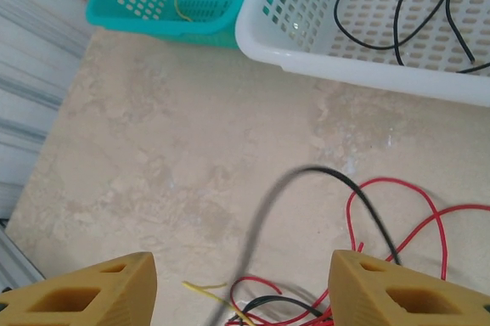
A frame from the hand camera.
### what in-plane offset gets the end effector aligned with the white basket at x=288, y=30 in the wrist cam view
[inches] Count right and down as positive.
(+1.7, -1.0)

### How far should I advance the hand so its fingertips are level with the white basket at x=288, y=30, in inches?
10.8

